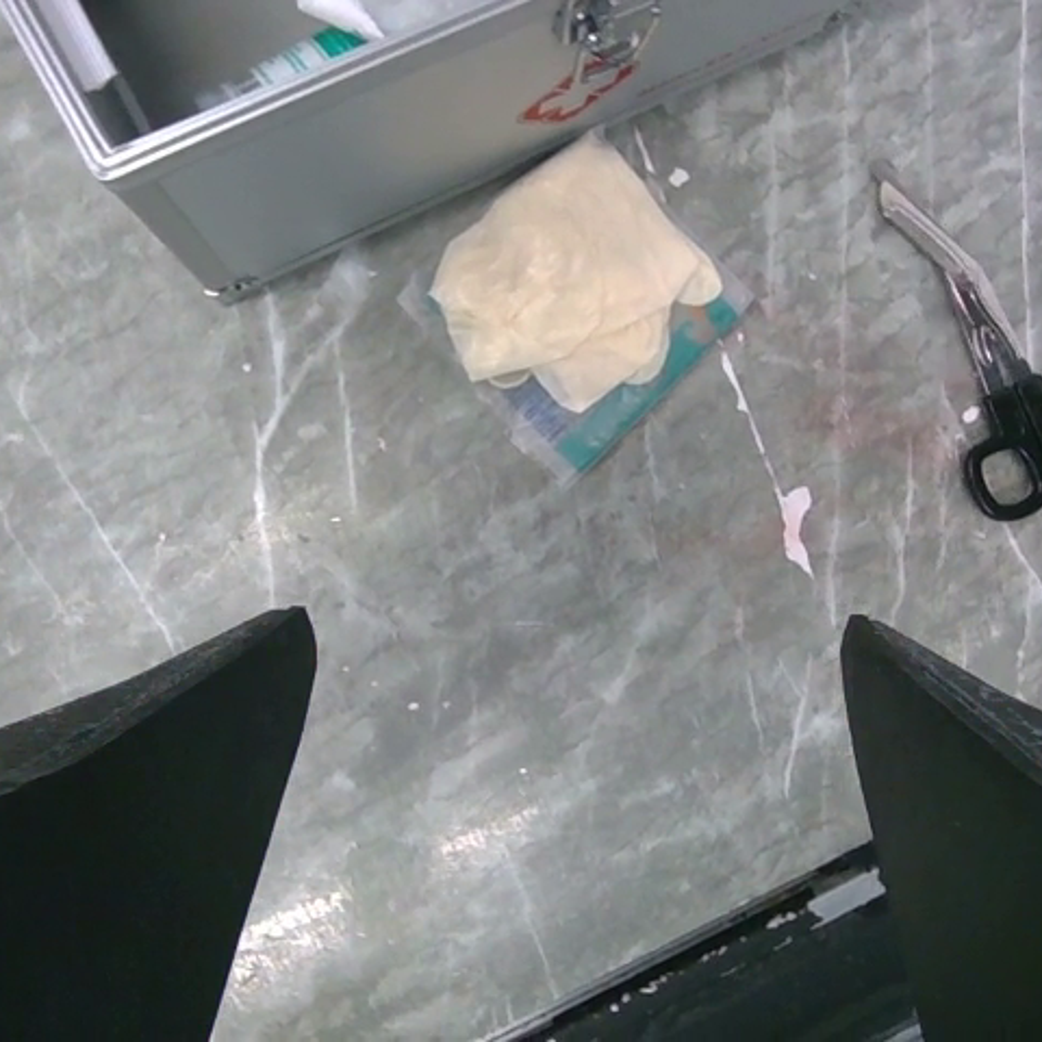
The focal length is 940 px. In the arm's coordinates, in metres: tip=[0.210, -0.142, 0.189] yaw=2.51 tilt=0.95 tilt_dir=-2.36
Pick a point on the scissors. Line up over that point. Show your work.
Scissors: pixel (993, 389)
Where the gripper would land: (485, 599)
Offset right in the picture ~ 0.192 m
Offset up in the picture ~ 0.083 m
Picture right, in the arm's axes = (cos(yaw), sin(yaw)) = (cos(2.51), sin(2.51)) = (-0.807, 0.590)
Picture up, in the arm's axes = (-sin(yaw), cos(yaw)) = (-0.590, -0.807)
Move = offset right * picture right + offset up * picture up = 0.192 * (-0.807, 0.590) + 0.083 * (-0.590, -0.807) = (-0.204, 0.046) m
Goal = tip + move = (0.210, -0.142) + (-0.204, 0.046) = (0.006, -0.096) m
Length of the move = sqrt((-0.204)**2 + 0.046**2) = 0.209 m
Already lined up (within 0.02 m)? 0.209 >= 0.02, so no
